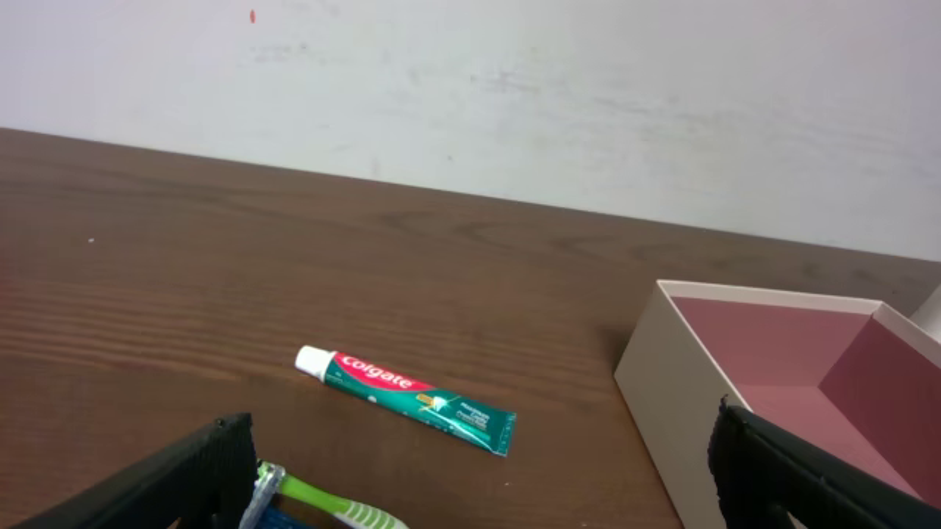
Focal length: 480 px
### To get my fingers lined up with the green toothbrush, which way and how far do I move sideways?
[A] right by 0.072 meters [B] left by 0.072 meters
B

### To get my fingers lined up with the tube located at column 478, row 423, which way and how far do I move sideways?
right by 0.003 meters

### How much approach distance remains between the fingertips and the green toothbrush?
[A] 0.092 meters [B] 0.061 meters
A

### How far is the tube from where the picture was taken?
[A] 0.143 meters [B] 0.297 meters [C] 0.069 meters
B

